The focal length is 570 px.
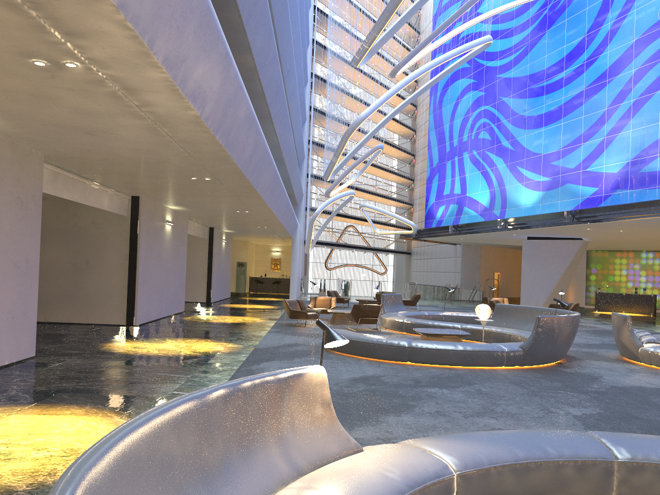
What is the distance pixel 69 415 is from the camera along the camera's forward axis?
611 cm

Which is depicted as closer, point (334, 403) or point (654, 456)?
point (654, 456)

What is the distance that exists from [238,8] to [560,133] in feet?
74.4

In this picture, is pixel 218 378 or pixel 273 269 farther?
pixel 273 269

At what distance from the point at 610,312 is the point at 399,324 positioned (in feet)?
67.0

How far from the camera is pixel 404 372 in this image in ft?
31.5

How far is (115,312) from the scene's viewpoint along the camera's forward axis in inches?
594

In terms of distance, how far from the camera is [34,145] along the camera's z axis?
9070 mm

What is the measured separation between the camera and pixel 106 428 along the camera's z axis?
18.7ft

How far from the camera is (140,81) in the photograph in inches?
223

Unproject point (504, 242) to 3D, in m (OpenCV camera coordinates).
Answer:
(11.64, -1.66, 38.00)

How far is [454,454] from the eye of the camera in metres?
3.97

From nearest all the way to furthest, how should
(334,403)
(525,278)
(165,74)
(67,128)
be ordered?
1. (165,74)
2. (334,403)
3. (67,128)
4. (525,278)

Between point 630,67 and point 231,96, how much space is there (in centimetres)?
2252

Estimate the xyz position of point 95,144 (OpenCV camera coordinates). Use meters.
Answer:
(-3.59, -1.88, 8.75)

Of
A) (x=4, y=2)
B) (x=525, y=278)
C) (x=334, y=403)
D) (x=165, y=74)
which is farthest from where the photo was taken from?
(x=525, y=278)

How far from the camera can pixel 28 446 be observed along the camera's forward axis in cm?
505

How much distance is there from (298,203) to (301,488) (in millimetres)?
35078

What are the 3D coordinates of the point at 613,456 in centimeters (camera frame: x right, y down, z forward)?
(211, 141, 424)

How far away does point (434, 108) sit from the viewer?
4048 cm

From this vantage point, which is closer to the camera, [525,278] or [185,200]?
[185,200]

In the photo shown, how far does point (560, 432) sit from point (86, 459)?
3837 millimetres

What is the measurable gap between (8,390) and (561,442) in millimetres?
6449
